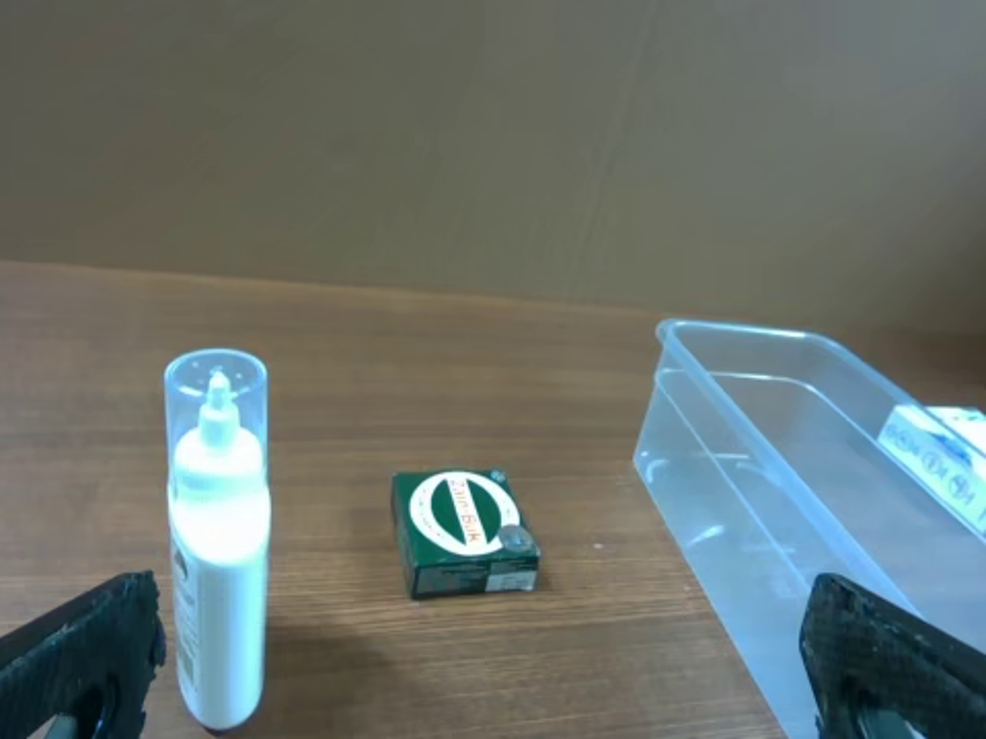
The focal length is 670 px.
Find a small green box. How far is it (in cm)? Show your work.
Position in the image: (469, 547)
Edges: (397, 536), (524, 527)
Span in the image = sqrt((524 - 397)^2 + (536 - 527)^2) = 127 px
True span ≈ 6.3 cm
Distance from the camera = focal length * true span / span in the image = 670 * 6.3 / 127 = 33.2 cm
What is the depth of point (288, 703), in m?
0.259
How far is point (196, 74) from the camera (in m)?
0.497
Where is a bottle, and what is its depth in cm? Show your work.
Position in the image: (218, 495)
Edges: (172, 540), (268, 538)
Span in the image = sqrt((268 - 172)^2 + (540 - 538)^2) = 96 px
True span ≈ 2.9 cm
Distance from the camera = focal length * true span / span in the image = 670 * 2.9 / 96 = 20.2 cm
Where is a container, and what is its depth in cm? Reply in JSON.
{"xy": [787, 499], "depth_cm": 28.0}
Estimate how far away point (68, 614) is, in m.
0.077
